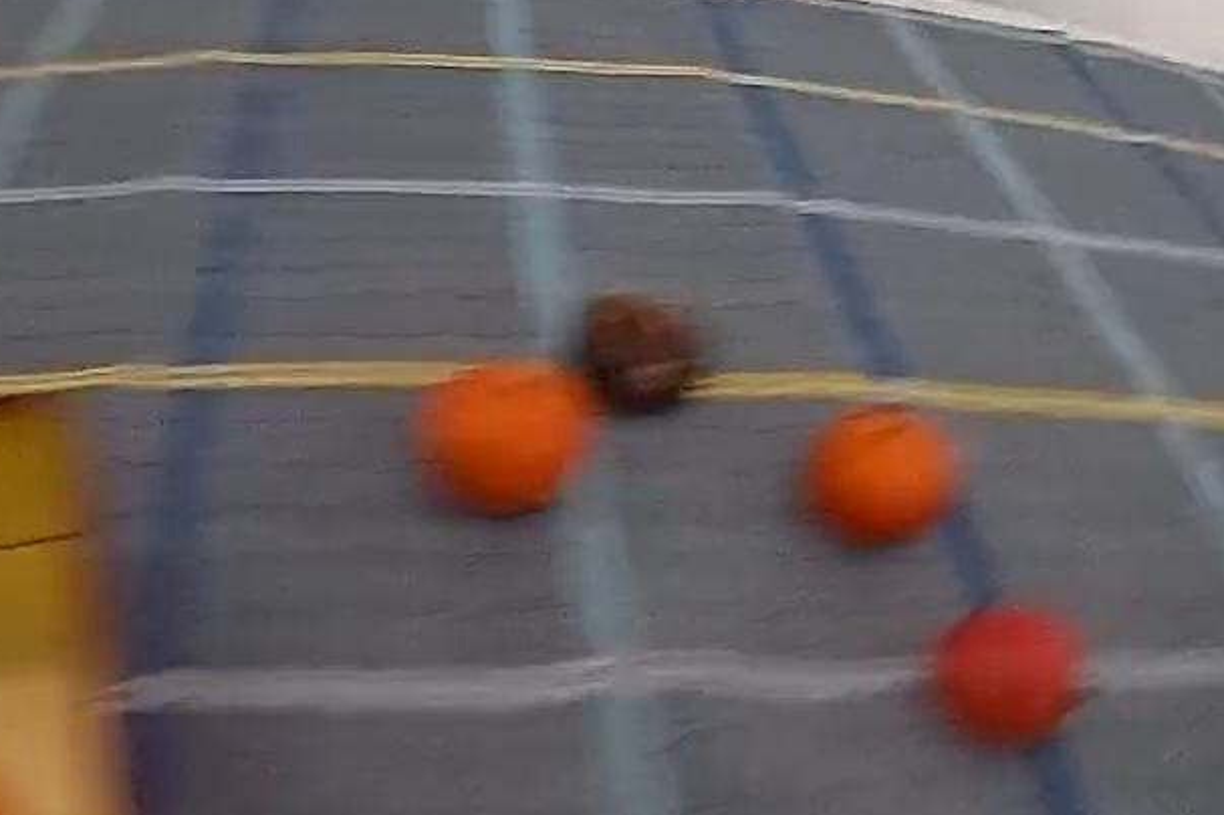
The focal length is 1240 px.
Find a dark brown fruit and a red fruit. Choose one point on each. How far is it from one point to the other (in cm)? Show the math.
Dark brown fruit: at (642, 347), depth ≈ 33.9 cm
Red fruit: at (1011, 666), depth ≈ 27.6 cm
Difference across the image ≈ 12.0 cm
Depth difference = 33.9 - 27.6 = 6.3 cm
Straight-line distance = sqrt(difference across the image^2 + depth difference^2) = sqrt(12.0^2 + 6.3^2) = 13.6 cm
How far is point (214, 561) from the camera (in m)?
0.290
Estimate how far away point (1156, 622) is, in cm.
32.7
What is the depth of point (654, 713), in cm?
28.1
